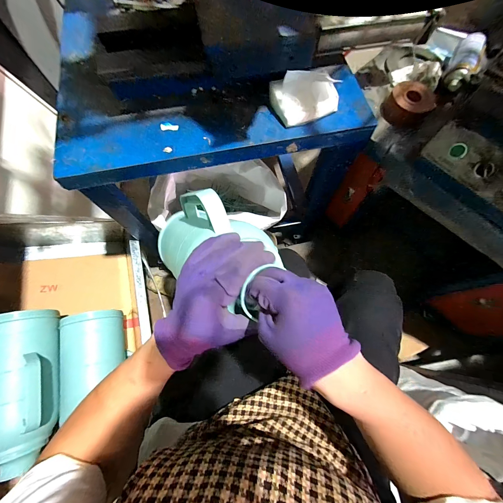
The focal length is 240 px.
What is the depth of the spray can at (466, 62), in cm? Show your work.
Opposite edges: (482, 33), (451, 92)
Real span ≈ 16.6 cm
Span in the image = √((482 - 451)² + (92 - 33)²) = 67 px
Depth = focal length × real span / span in the image = 240 × 16.6 / 67 = 59.5 cm
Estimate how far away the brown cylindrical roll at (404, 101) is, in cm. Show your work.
Opposite edges: (381, 105), (436, 105)
Real span ≈ 13.2 cm
Span in the image = 436 - 381 = 55 px
Depth = focal length × real span / span in the image = 240 × 13.2 / 55 = 57.6 cm
